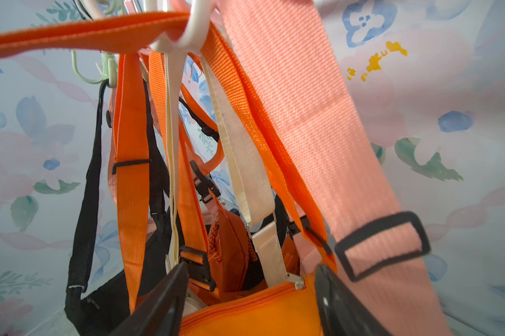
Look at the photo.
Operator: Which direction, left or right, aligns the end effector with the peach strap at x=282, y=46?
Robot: I'd say right.
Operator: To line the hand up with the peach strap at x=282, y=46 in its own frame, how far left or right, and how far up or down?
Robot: Go 12 mm to the right and 95 mm up.
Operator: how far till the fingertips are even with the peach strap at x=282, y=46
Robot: Roughly 37 mm.
